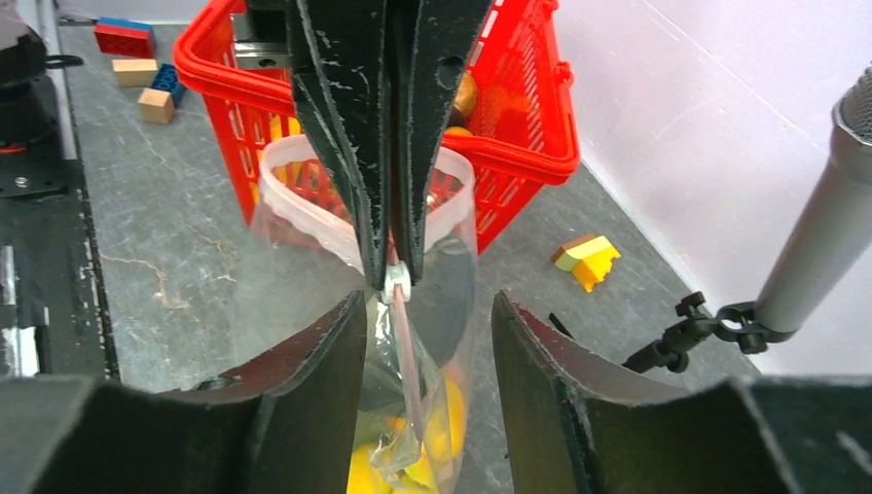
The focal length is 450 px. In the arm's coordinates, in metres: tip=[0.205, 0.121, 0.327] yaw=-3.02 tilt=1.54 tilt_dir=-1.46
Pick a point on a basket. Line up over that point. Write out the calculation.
Basket: pixel (521, 151)
Spot straight below the gripper: (336, 475)
Offset right in the image ~ 0.094 m
Offset up in the image ~ 0.192 m
Image right, in the arm's axes = (cos(yaw), sin(yaw)) = (cos(-3.02), sin(-3.02)) = (-0.993, -0.121)
Image up, in the arm's axes = (-sin(yaw), cos(yaw)) = (0.121, -0.993)
Move = offset right * image right + offset up * image up = 0.094 * (-0.993, -0.121) + 0.192 * (0.121, -0.993) = (-0.070, -0.202) m
New position = tip + move = (0.205, 0.121) + (-0.070, -0.202) = (0.135, -0.081) m
Distance to move = sqrt((-0.070)**2 + (-0.202)**2) = 0.214 m
Lined up to begin with (within 0.02 m)? 0.214 >= 0.02, so no
